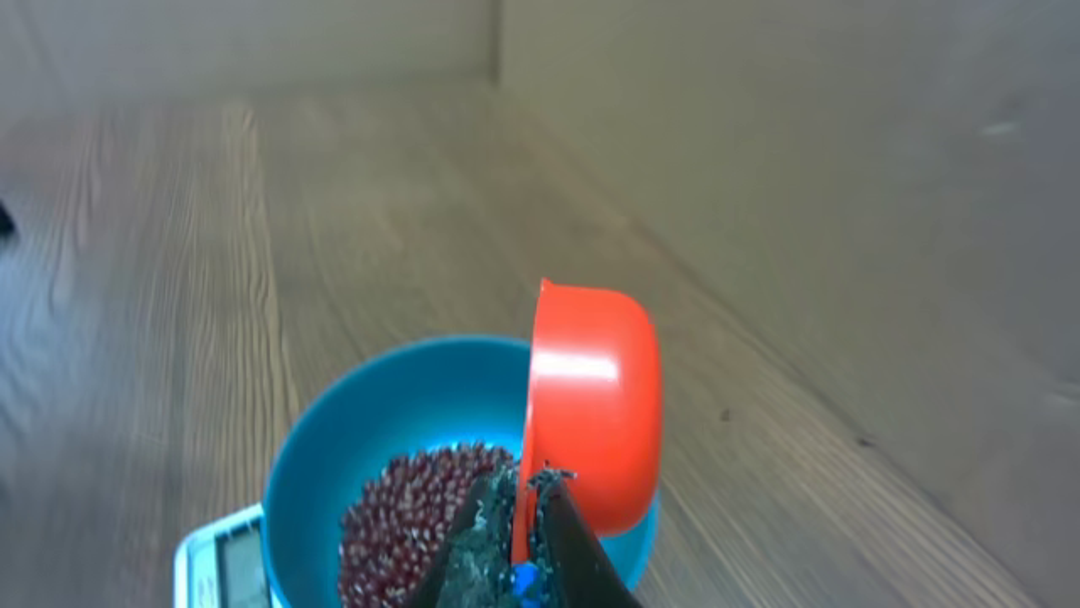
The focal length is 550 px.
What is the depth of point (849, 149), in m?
0.360
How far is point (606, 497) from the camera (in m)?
0.114
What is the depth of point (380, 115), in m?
0.809
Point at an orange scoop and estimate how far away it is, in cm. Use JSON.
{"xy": [594, 421], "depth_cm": 11.4}
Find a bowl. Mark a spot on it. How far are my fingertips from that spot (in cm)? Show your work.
Where the fingertips would meet: at (534, 502), depth ≈ 9.5 cm
Bowl: at (436, 394), depth ≈ 31.2 cm
Ahead = object depth - fingertip depth = 31.2 - 9.5 = 21.7 cm
Right of the fingertips ≈ -5.6 cm
Down from the fingertips ≈ 1.8 cm
Distance = √(ahead² + right² + down²) = √(21.7² + (-5.6)² + 1.8²) = 22.5 cm
